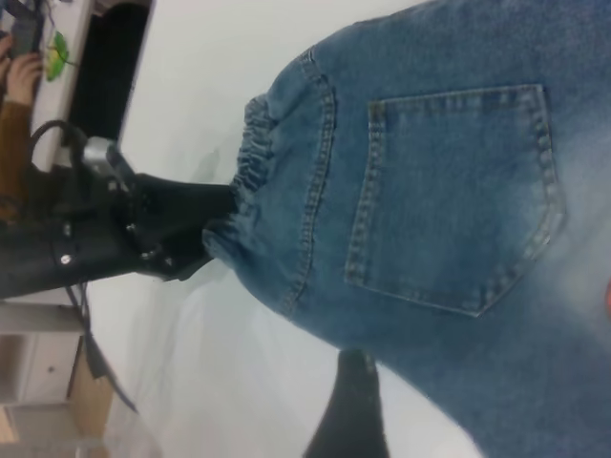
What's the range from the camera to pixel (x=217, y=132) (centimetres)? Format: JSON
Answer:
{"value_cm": 56.3}
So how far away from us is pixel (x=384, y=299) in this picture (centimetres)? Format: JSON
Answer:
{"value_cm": 33.8}
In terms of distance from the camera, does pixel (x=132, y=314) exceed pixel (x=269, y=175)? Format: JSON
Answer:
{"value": true}
